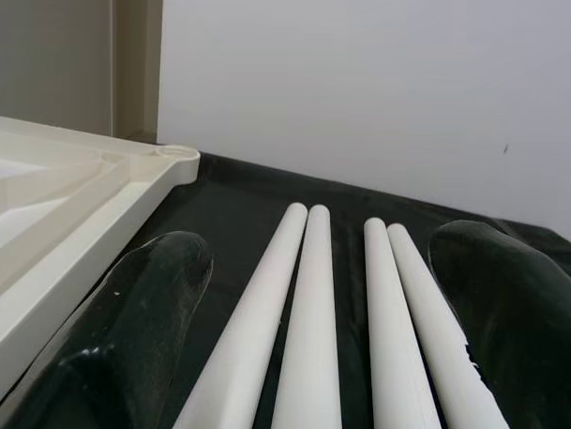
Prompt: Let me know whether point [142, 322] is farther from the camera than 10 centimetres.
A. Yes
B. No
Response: B. No

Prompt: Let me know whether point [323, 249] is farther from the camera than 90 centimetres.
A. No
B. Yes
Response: A. No

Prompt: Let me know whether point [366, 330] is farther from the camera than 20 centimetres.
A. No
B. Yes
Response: B. Yes

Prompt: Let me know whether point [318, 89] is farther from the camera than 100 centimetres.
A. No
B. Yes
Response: A. No

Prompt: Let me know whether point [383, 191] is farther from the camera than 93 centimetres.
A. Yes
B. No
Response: B. No

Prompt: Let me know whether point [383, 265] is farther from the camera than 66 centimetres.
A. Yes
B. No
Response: B. No

